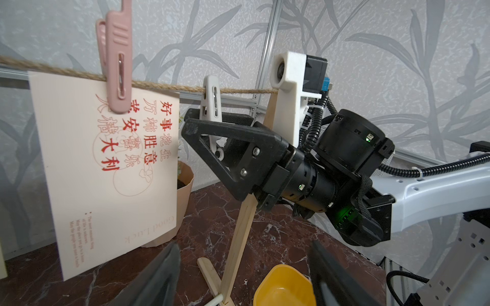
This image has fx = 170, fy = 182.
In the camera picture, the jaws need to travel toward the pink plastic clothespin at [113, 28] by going up.
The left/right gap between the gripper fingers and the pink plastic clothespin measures 3 inches left.
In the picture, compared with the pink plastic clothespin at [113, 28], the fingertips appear lower.
